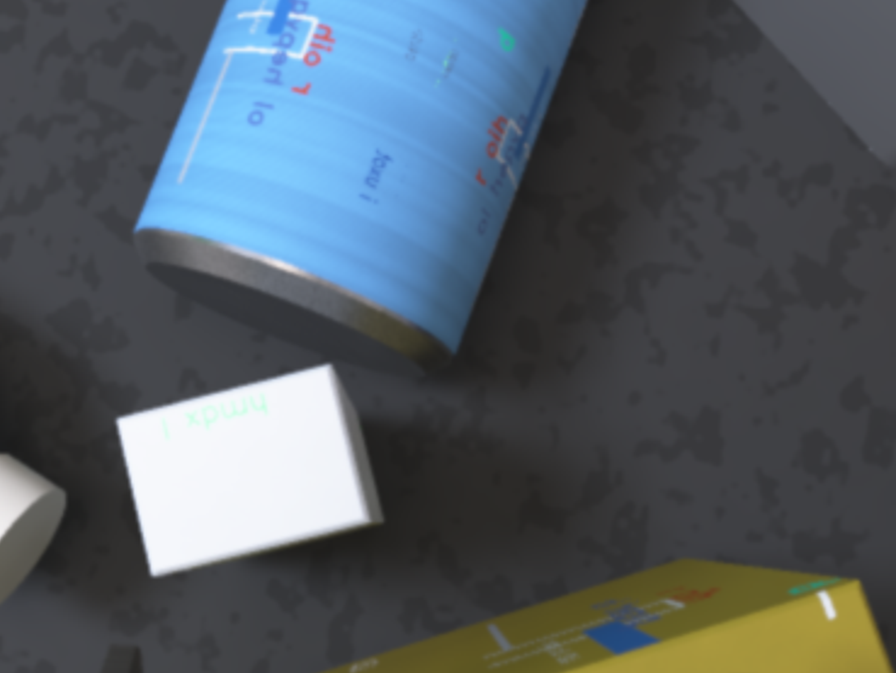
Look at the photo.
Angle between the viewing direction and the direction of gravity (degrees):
10
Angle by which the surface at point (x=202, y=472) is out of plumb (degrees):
90
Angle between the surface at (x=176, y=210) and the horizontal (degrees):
40
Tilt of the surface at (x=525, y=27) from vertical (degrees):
40
